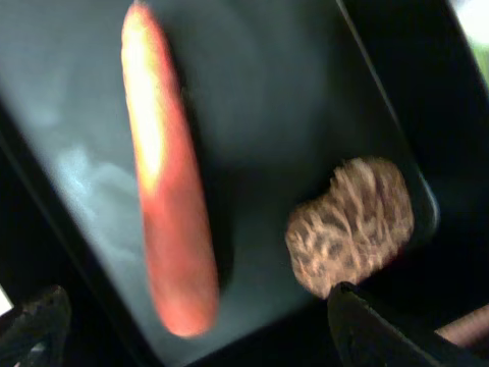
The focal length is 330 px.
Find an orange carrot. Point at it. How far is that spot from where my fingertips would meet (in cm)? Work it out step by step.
Where the fingertips would meet: pixel (195, 301), depth: about 9.5 cm
Orange carrot: pixel (181, 269), depth: about 14.1 cm
Forward = object depth - fingertip depth = 14.1 - 9.5 = 4.6 cm
Right of the fingertips: about -0.6 cm
Down from the fingertips: about 0.3 cm
Straight-line distance = sqrt(forward^2 + right^2 + down^2) = sqrt(4.6^2 + (-0.6)^2 + 0.3^2) = 4.6 cm
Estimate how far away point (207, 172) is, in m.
0.16
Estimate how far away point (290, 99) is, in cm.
15.4
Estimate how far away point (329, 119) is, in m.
0.15
